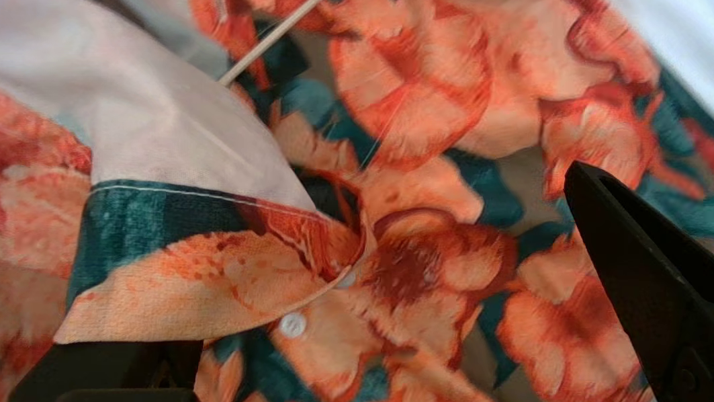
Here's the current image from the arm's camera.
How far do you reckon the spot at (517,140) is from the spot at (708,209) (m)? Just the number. 0.119
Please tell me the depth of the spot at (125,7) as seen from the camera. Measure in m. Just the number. 0.224
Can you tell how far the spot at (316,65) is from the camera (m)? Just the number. 0.241
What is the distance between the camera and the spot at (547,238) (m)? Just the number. 0.245
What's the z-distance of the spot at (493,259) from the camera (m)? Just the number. 0.244
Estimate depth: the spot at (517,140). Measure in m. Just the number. 0.245
